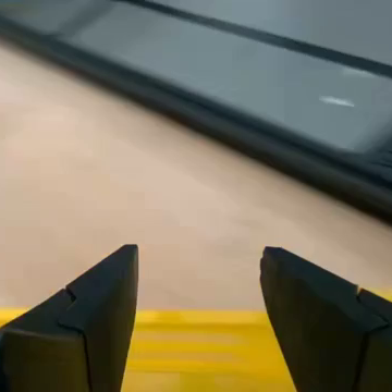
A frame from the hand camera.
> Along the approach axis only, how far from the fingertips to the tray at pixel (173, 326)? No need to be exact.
I'd say 1 cm.
